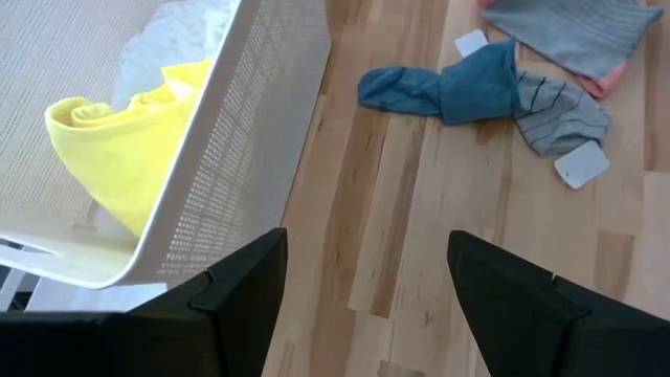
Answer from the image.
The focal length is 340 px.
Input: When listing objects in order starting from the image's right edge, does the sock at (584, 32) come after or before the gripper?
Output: before
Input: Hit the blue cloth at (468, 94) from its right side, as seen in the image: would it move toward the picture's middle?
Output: yes
